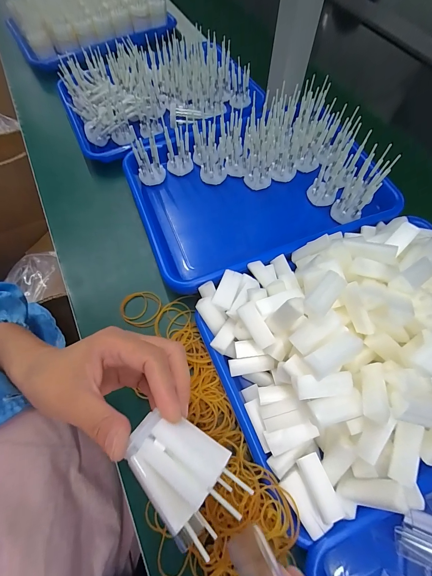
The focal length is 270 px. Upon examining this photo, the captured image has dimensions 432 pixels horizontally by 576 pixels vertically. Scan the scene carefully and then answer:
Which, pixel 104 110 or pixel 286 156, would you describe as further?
pixel 104 110

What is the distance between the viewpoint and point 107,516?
266 millimetres

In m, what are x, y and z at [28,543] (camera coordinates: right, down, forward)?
(-0.122, 0.166, 0.178)

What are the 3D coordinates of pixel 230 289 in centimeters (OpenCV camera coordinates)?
(1.5, 0.2, 29.6)

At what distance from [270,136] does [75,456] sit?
18.24 inches

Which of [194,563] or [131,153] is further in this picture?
[131,153]

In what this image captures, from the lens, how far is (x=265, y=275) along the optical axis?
313 millimetres

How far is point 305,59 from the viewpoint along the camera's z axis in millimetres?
405

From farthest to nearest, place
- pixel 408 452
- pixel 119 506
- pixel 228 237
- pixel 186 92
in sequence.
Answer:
pixel 186 92, pixel 228 237, pixel 119 506, pixel 408 452

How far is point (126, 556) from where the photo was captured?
0.303 metres

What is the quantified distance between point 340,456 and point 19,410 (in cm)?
26.0

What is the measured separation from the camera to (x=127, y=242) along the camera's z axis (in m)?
0.396

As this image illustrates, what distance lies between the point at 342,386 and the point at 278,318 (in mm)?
74

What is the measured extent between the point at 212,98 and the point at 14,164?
40.3cm

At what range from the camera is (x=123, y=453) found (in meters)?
0.159

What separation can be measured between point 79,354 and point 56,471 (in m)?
0.112

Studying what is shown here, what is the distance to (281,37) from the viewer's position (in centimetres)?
37.2

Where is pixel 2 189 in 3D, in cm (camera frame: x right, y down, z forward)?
(-43.0, -19.9, 55.1)

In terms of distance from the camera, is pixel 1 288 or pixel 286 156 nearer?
pixel 1 288

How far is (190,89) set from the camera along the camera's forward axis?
20.29 inches

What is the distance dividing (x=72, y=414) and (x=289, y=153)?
1.321 feet

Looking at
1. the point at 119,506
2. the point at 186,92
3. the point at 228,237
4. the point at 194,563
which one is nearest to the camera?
the point at 194,563

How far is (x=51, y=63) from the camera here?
0.541 meters
